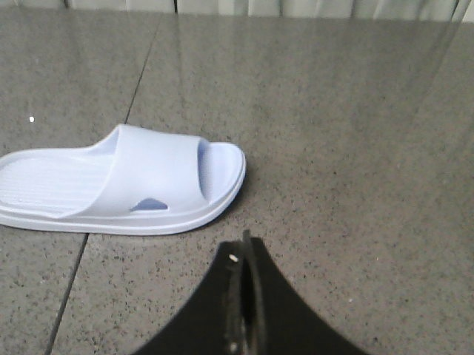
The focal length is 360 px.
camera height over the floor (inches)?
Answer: The lens's height over the floor is 10.8 in.
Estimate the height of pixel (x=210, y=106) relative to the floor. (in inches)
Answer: Relative to the floor, the height of pixel (x=210, y=106) is 0.0 in.
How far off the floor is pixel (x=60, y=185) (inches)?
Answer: Pixel (x=60, y=185) is 0.9 in above the floor.
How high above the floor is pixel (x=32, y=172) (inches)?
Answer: Pixel (x=32, y=172) is 1.0 in above the floor.
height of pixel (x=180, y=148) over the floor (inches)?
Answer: Pixel (x=180, y=148) is 1.9 in above the floor.
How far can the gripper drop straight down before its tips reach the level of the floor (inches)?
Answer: To bring its tips level with the floor, the hand must descend 6.7 in.
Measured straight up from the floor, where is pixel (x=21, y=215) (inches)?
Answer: Pixel (x=21, y=215) is 0.8 in above the floor.
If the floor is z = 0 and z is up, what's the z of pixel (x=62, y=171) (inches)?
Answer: Relative to the floor, the height of pixel (x=62, y=171) is 0.9 in.
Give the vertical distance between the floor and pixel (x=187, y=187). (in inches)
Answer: Pixel (x=187, y=187) is 1.5 in above the floor.
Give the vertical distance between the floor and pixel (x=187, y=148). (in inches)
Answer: Measured up from the floor, pixel (x=187, y=148) is at 1.8 in.
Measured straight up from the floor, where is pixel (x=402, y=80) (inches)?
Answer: Relative to the floor, the height of pixel (x=402, y=80) is 0.0 in.
